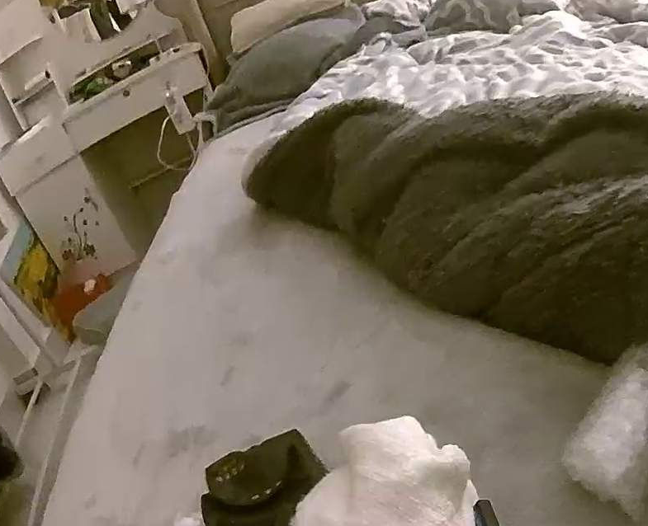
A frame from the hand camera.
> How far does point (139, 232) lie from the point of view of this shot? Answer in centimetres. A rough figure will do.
177 cm, roughly.
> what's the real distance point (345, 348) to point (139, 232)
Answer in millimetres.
Looks like 1630 mm.
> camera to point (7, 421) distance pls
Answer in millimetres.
Maybe 1209 mm.
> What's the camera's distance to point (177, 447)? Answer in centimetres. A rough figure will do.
It's about 28 cm away.
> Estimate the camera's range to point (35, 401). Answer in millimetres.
1275 mm, roughly.
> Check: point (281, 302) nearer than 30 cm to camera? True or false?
False
